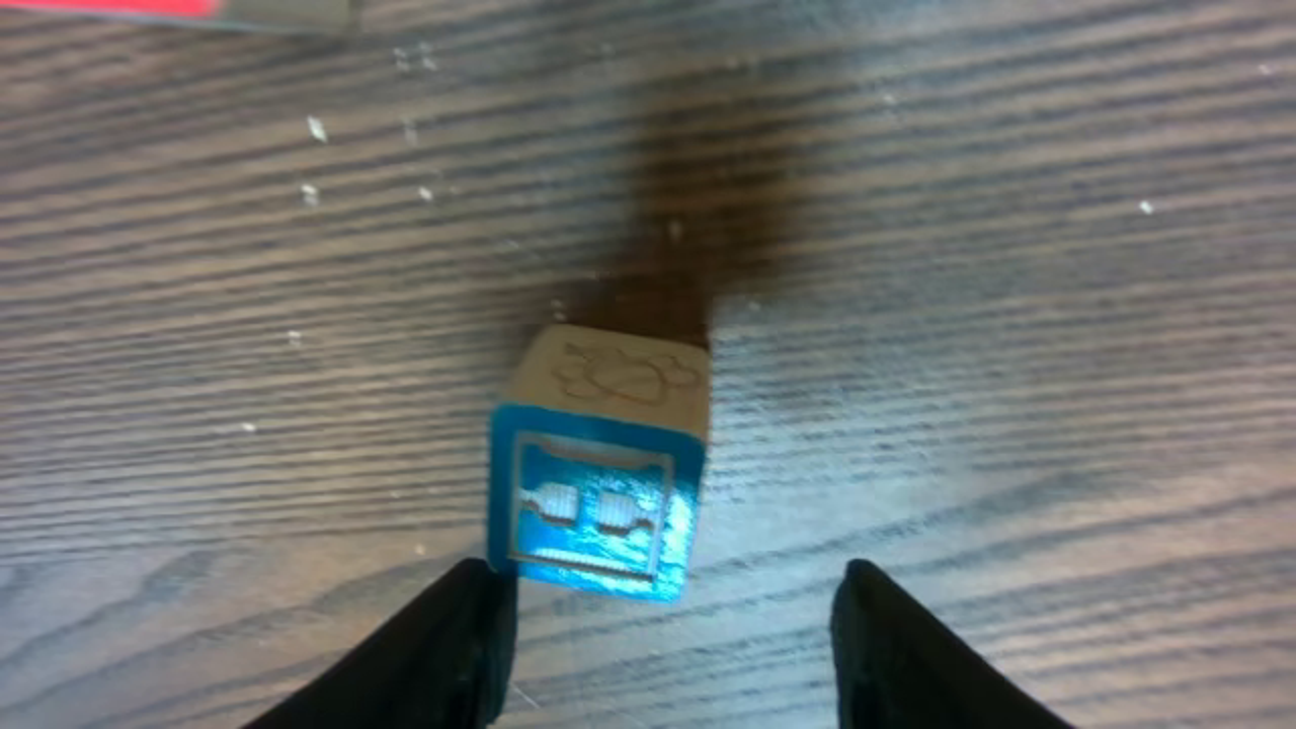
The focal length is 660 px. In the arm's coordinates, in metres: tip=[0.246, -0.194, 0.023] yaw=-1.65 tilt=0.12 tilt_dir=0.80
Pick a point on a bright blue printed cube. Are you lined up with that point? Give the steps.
Bright blue printed cube: pixel (598, 487)
Where the gripper would land: (643, 598)
Gap right in the image ≈ -0.007 m
Gap up in the image ≈ 0.020 m
Image right, in the arm's axes = (cos(yaw), sin(yaw)) = (cos(-1.65), sin(-1.65)) = (-0.079, -0.997)
Image up, in the arm's axes = (-sin(yaw), cos(yaw)) = (0.997, -0.079)
Move = gap right × image right + gap up × image up = -0.007 × (-0.079, -0.997) + 0.020 × (0.997, -0.079) = (0.020, 0.005) m
Goal = tip + move = (0.246, -0.194) + (0.020, 0.005) = (0.266, -0.189) m
Length of the move = √(0.020² + 0.005²) = 0.021 m
Lined up (within 0.02 m)? 0.021 ≥ 0.02, so no
